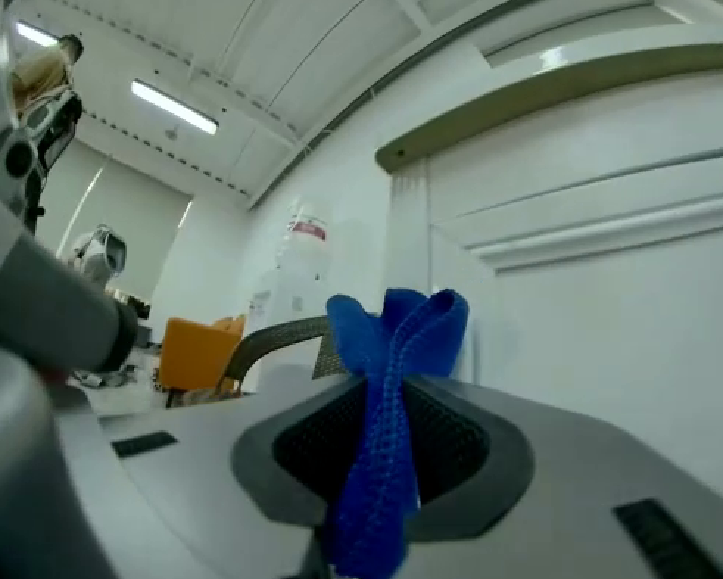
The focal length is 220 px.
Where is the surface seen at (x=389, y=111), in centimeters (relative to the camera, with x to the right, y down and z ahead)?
(18.8, -137.3, 138.6)

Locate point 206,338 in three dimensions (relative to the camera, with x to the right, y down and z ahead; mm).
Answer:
(-925, 304, 1206)

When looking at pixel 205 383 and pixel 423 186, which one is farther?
pixel 205 383

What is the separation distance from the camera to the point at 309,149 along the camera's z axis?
94.74 inches

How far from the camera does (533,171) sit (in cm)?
12.1

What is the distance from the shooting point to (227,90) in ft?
5.58

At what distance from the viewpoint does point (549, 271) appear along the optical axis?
0.11 metres

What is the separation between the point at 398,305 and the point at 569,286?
0.348ft

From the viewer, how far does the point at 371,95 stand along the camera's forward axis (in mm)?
1694

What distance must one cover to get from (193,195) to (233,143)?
119.2cm

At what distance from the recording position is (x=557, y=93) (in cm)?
9.9

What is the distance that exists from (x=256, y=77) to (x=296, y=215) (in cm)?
200.5

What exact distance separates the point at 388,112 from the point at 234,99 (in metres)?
1.81

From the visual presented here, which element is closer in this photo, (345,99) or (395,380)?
(395,380)

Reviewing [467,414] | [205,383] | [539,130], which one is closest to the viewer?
[467,414]

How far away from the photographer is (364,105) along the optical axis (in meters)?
1.75

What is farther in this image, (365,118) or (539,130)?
(365,118)

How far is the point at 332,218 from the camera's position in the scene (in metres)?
1.24

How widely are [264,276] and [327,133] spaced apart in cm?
205.3

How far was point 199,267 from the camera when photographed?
9.932ft

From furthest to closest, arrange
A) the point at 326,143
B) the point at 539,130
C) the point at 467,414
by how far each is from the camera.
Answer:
the point at 326,143, the point at 539,130, the point at 467,414

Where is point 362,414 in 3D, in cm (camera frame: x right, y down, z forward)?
(0.0, 6.4, 10.7)

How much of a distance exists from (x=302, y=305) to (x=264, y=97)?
8.163ft
